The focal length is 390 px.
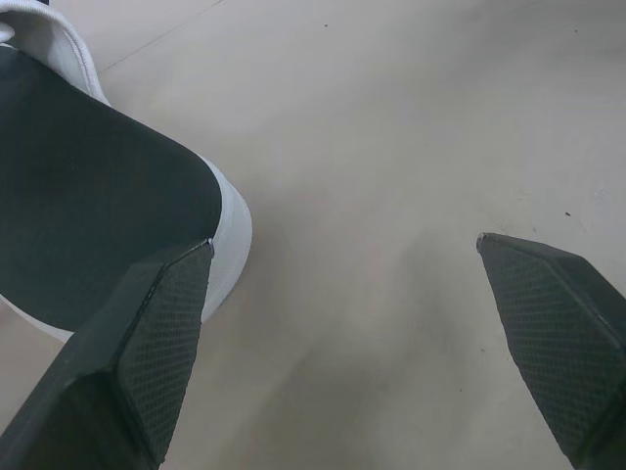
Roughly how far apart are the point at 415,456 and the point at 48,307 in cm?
11.2

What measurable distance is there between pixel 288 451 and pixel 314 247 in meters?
0.071

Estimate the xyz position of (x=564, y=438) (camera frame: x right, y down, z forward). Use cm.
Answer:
(4.5, 3.7, 6.9)

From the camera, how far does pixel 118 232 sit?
120 millimetres

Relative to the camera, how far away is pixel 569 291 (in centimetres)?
6.6

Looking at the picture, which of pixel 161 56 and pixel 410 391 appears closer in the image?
pixel 410 391

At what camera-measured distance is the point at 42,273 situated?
11.6cm

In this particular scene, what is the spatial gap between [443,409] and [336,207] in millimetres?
85

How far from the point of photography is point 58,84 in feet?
0.503

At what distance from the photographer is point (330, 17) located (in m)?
0.271

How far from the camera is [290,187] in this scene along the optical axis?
170mm

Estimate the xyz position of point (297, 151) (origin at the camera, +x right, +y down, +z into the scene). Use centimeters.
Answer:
(-0.8, -4.0, 18.5)

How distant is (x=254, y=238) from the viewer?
154mm

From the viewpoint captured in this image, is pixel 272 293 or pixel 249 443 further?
pixel 272 293

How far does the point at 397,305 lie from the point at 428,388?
0.028 meters

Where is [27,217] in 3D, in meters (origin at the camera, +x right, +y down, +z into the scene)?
(-0.096, -0.006, 0.125)

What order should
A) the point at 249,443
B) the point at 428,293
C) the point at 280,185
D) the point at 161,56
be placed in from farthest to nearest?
the point at 161,56 → the point at 280,185 → the point at 428,293 → the point at 249,443

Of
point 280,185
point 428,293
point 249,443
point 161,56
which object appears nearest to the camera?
point 249,443

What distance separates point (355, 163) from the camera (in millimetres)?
175

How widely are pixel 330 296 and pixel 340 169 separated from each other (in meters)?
0.064

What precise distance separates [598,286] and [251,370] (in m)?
0.094

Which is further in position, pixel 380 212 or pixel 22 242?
pixel 380 212

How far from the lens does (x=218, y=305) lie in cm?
13.4
